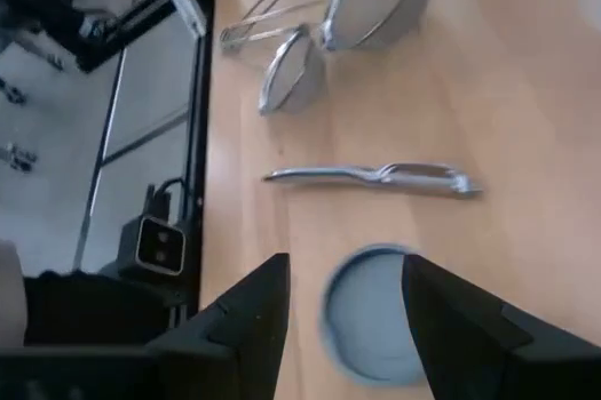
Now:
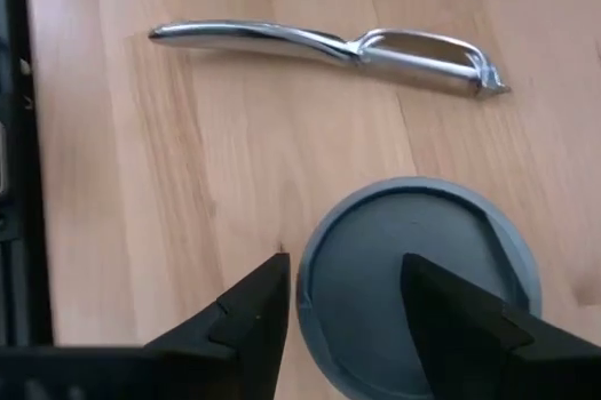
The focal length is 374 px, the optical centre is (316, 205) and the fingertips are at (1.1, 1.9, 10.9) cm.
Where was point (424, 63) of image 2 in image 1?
[422, 180]
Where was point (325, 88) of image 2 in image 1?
[365, 201]
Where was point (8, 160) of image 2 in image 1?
[185, 255]
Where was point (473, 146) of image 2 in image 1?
[460, 230]
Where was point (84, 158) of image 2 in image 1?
[224, 253]
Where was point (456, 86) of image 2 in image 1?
[445, 192]
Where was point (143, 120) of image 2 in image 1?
[258, 229]
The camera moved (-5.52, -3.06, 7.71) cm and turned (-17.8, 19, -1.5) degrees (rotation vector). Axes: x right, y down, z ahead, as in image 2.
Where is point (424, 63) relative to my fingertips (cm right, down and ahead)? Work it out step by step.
In image 1: (422, 180)
Lens distortion: small
With the camera's turn undone = (422, 180) rotated by (17.8, -19, 1.5) degrees = (299, 60)
Parallax in x = 299 − 424 = -125 px
Pixels from centre = 299 − 316 = -17 px
Depth = (focal length × move right − pixels from centre × move ahead) / parallax = (374 × (-5.52) − (-17) × 7.71) / (-125) = (-2064.48 − (-131.07)) / (-125) = -1933.41 / (-125) = 15.5 cm
Right of the camera = (x − centre x) × depth / focal length = (424 − 316) × 15.5 / 374 = 4.5 cm
Down from the camera = (y − centre y) × depth / focal length = (63 − 205) × 15.5 / 374 = -5.9 cm
Offset = (right, down, depth) − fingertips = (4.5, -5.9, 15.5) − (1.1, 1.9, 10.9) = (3.4, -7.8, 4.6) cm
Would closing now pinch that exact spot? no
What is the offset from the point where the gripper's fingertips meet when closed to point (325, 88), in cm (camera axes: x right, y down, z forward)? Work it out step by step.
In image 1: (365, 201)
Lens distortion: small
With the camera's turn undone = (365, 201) rotated by (17.8, -19, 1.5) degrees = (240, 78)
Parallax in x = 240 − 325 = -85 px
Pixels from centre = 240 − 316 = -76 px
Depth = (focal length × move right − pixels from centre × move ahead) / parallax = (374 × (-5.52) − (-76) × 7.71) / (-85) = (-2064.48 − (-585.96)) / (-85) = -1478.52 / (-85) = 17.4 cm
Right of the camera = (x − centre x) × depth / focal length = (325 − 316) × 17.4 / 374 = 0.4 cm
Down from the camera = (y − centre y) × depth / focal length = (88 − 205) × 17.4 / 374 = -5.4 cm
Offset = (right, down, depth) − fingertips = (0.4, -5.4, 17.4) − (1.1, 1.9, 10.9) = (-0.7, -7.3, 6.5) cm
Would closing now pinch that exact spot? no
